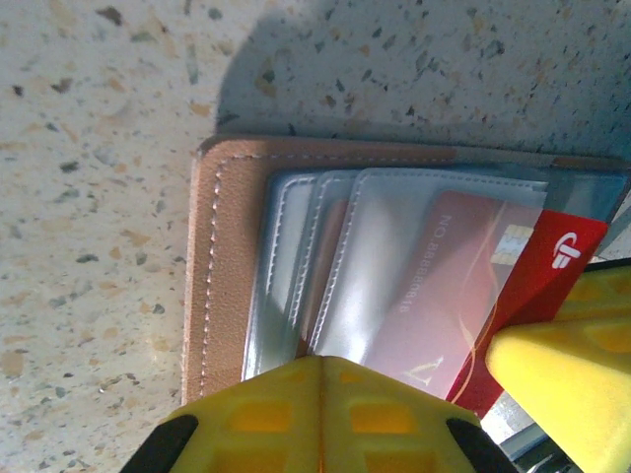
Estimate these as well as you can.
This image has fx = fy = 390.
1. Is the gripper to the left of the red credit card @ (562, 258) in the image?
yes
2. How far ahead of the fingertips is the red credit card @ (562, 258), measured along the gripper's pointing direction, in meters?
0.020 m
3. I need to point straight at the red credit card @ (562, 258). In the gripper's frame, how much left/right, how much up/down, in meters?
0.063 m to the right, then 0.022 m up
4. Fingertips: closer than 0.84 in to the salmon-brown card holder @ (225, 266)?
no
